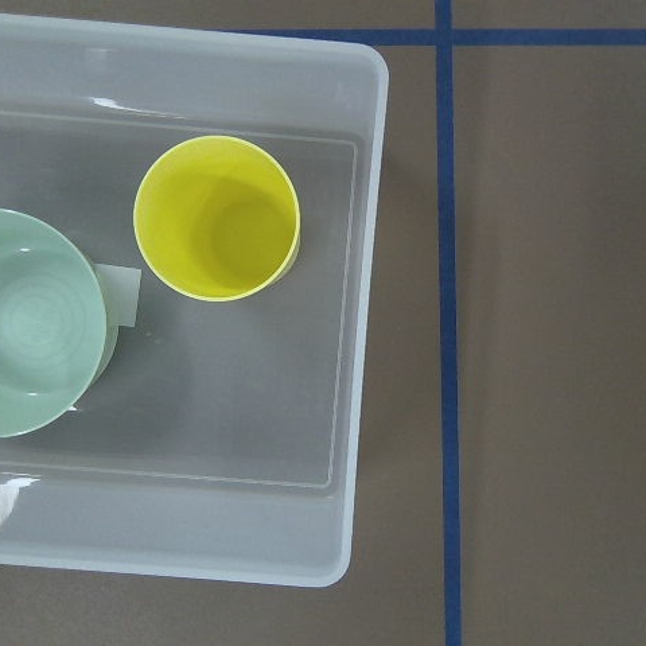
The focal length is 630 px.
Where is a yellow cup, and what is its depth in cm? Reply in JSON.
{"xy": [217, 205], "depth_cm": 35.5}
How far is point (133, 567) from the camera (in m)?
0.279
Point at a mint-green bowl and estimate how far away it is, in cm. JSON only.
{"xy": [37, 335], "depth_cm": 36.6}
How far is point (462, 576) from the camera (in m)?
0.378
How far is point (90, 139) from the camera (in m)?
0.368
